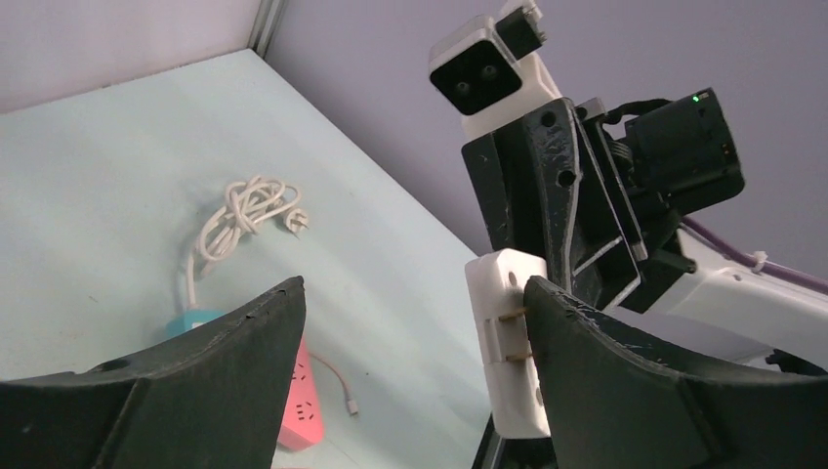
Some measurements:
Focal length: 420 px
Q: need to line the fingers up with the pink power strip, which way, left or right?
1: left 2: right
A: 1
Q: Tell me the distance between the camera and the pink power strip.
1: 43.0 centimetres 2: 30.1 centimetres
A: 1
